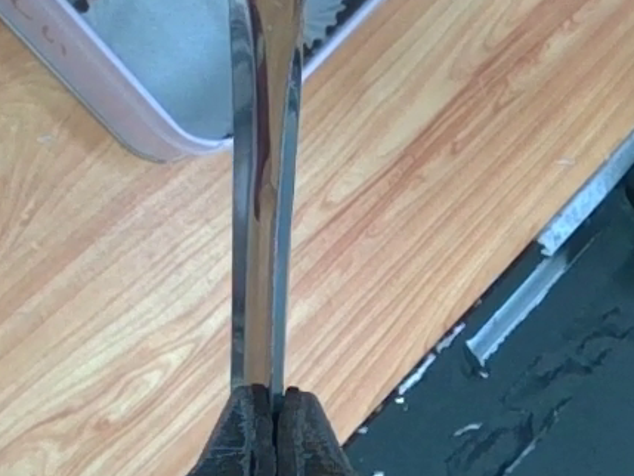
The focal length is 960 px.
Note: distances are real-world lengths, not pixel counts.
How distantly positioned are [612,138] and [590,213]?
0.04 metres

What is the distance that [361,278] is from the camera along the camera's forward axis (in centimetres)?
37.6

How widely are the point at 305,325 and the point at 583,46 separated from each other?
173 mm

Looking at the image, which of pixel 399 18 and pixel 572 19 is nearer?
pixel 399 18

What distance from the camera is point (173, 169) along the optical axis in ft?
1.13

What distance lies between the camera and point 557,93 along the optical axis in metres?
0.41

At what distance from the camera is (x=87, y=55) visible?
286mm

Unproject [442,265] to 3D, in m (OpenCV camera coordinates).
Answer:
(0.050, 0.012, 0.391)

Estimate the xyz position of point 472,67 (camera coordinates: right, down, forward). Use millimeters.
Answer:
(62, -69, 396)

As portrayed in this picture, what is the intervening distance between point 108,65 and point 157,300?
0.311 ft

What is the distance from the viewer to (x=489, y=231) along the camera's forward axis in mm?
401

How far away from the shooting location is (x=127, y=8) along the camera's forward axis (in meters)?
0.32

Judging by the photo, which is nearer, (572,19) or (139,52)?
(139,52)

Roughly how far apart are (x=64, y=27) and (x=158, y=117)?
3.8cm

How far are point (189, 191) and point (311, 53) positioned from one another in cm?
6.7

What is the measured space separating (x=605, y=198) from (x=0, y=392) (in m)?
0.27

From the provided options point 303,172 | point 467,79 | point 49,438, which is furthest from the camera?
point 467,79

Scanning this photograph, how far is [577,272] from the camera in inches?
16.44

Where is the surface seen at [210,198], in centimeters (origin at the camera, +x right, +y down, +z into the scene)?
(-3.9, -1.4, 35.0)

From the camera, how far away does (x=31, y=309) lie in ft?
1.06

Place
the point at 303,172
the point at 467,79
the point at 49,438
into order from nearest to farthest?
the point at 49,438 → the point at 303,172 → the point at 467,79

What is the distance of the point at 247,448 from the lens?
0.376 ft

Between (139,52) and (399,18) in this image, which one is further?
(399,18)
